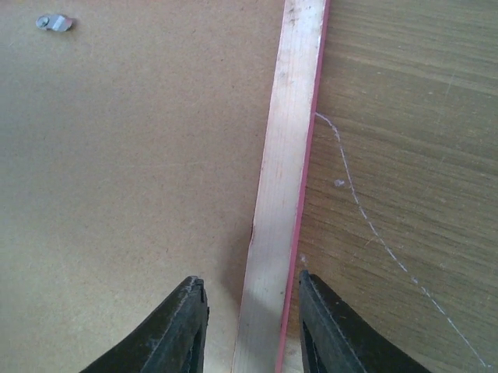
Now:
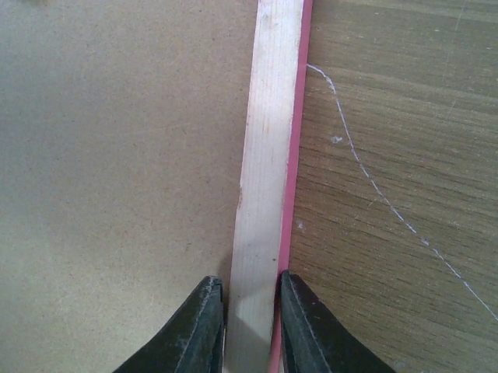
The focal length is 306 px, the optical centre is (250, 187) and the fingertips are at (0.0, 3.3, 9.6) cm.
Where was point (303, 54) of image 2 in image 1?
[314, 108]
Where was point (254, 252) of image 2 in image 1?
[263, 286]
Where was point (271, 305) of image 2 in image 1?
[277, 334]
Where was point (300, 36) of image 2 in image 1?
[313, 94]
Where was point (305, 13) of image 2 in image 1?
[317, 74]
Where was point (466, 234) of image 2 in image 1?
[451, 275]
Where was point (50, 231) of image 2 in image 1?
[67, 253]
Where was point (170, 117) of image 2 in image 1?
[189, 154]
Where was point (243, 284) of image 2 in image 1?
[252, 314]
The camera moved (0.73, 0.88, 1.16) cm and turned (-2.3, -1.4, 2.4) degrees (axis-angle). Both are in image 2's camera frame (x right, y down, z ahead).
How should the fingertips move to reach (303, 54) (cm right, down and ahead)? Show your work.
Same point in image 1: (314, 108)
Lens distortion: small
Without the rotation = (314, 108) rotated by (2.3, 1.4, -2.4) degrees = (319, 91)
Parallax in y = 91 − 54 = 37 px
Pixels from centre = 91 − 187 = -96 px
Depth = (focal length × move down − pixels from centre × move ahead) ÷ parallax = (306 × 0.88 − (-96) × 1.16) ÷ 37 = (269.28 − (-111.36)) ÷ 37 = 380.64 ÷ 37 = 10.3 cm
Right of the camera = (x − centre x) × depth ÷ focal length = (303 − 250) × 10.3 ÷ 306 = 1.8 cm
Down from the camera = (y − centre y) × depth ÷ focal length = (54 − 187) × 10.3 ÷ 306 = -4.5 cm
Offset = (right, down, depth) − fingertips = (1.8, -4.5, 10.3) − (0.0, 3.3, 9.6) = (1.8, -7.8, 0.7) cm
Would the fingertips close on that exact spot? no
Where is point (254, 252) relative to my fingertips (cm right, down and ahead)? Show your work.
Same point in image 1: (263, 286)
Lens distortion: small
Without the rotation = (263, 286) rotated by (2.3, 1.4, -2.4) degrees = (274, 272)
Parallax in x = 274 − 254 = 20 px
Pixels from centre = 274 − 250 = 24 px
Depth = (focal length × move right − pixels from centre × move ahead) ÷ parallax = (306 × 0.73 − 24 × 1.16) ÷ 20 = (223.38 − 27.84) ÷ 20 = 195.54 ÷ 20 = 9.8 cm
Right of the camera = (x − centre x) × depth ÷ focal length = (254 − 250) × 9.8 ÷ 306 = 0.1 cm
Down from the camera = (y − centre y) × depth ÷ focal length = (252 − 187) × 9.8 ÷ 306 = 2.1 cm
Offset = (right, down, depth) − fingertips = (0.1, 2.1, 9.8) − (0.0, 3.3, 9.6) = (0.1, -1.2, 0.2) cm
Would the fingertips close on that exact spot? maybe
